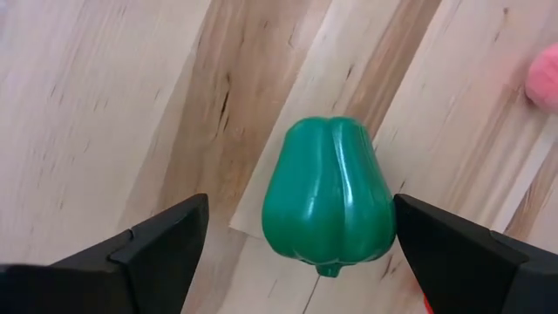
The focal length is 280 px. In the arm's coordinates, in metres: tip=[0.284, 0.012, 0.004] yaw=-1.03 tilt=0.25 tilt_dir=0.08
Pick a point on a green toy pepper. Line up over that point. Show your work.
Green toy pepper: at (327, 196)
Where the gripper would land: (306, 208)
Gap right in the picture ≈ 0.003 m
Gap up in the picture ≈ 0.009 m
Picture right, in the arm's axes = (cos(yaw), sin(yaw)) = (cos(-1.03), sin(-1.03)) = (0.515, -0.857)
Picture up, in the arm's axes = (-sin(yaw), cos(yaw)) = (0.857, 0.515)
Move = gap right × picture right + gap up × picture up = 0.003 × (0.515, -0.857) + 0.009 × (0.857, 0.515) = (0.009, 0.002) m
Target = tip + move = (0.284, 0.012) + (0.009, 0.002) = (0.293, 0.014) m
Length of the move = √(0.009² + 0.002²) = 0.009 m
Lined up to begin with (within 0.02 m)? 0.009 < 0.02, so yes
